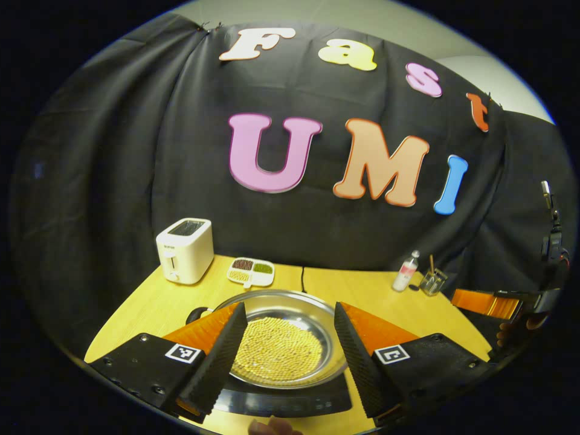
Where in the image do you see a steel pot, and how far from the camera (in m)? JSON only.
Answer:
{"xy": [292, 302], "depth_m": 0.397}

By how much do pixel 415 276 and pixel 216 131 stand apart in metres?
1.06

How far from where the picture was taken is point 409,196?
2.038 ft

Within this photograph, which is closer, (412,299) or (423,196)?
(412,299)

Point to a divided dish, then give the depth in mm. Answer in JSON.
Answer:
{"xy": [251, 272], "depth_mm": 622}

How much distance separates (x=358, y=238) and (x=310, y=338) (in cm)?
47.0

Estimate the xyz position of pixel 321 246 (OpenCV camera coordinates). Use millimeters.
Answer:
(117, 124, 709)

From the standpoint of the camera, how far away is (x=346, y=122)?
0.54 meters

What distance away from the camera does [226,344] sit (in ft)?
0.27

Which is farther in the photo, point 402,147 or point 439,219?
point 439,219

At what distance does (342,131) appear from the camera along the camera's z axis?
0.55 metres

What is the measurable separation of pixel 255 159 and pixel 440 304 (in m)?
0.91

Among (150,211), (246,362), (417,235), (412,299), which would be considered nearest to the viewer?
(246,362)

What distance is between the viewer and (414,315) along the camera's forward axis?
17.97 inches

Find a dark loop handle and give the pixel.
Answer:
(197,313)

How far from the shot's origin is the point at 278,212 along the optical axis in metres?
0.66

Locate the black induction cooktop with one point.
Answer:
(292, 403)

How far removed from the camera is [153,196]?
603 millimetres

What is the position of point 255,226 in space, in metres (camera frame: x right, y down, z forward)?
(-0.122, 0.035, 0.681)

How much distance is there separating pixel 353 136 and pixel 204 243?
0.61m

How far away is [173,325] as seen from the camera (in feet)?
1.08

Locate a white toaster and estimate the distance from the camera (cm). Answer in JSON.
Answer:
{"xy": [185, 249], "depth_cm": 45.2}
